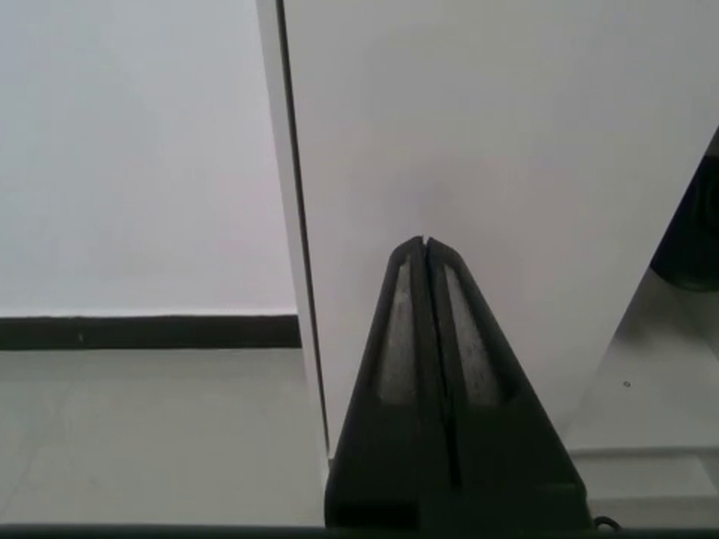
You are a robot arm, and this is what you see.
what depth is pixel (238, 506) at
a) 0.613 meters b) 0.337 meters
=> a) 0.613 meters
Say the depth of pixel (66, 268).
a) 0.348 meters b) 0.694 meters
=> b) 0.694 meters
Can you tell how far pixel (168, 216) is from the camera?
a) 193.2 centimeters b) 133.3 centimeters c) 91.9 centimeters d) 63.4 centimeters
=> d) 63.4 centimeters
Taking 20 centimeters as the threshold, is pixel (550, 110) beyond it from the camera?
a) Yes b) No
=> a) Yes
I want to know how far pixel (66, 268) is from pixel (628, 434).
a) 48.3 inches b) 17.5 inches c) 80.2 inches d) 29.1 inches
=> d) 29.1 inches
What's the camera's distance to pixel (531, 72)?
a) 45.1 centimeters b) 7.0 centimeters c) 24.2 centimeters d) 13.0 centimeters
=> c) 24.2 centimeters
